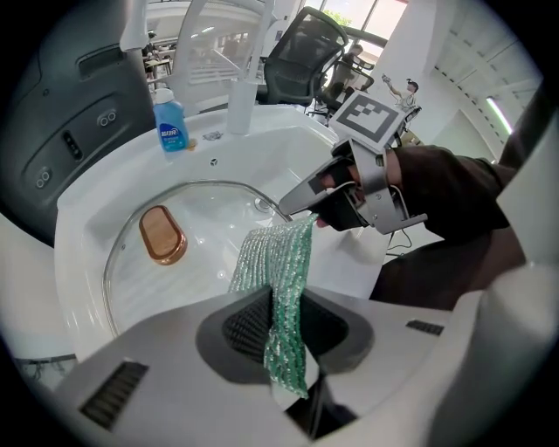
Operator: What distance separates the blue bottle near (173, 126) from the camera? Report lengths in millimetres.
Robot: 154 millimetres
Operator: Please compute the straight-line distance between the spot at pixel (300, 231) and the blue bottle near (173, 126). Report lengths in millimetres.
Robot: 264 millimetres
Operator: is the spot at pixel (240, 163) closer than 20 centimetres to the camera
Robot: no
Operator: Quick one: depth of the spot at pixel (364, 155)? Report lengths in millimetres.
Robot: 107 millimetres
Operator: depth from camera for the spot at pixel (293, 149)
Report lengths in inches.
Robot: 15.4 inches
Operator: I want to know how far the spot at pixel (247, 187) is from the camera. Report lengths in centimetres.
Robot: 24.0 centimetres
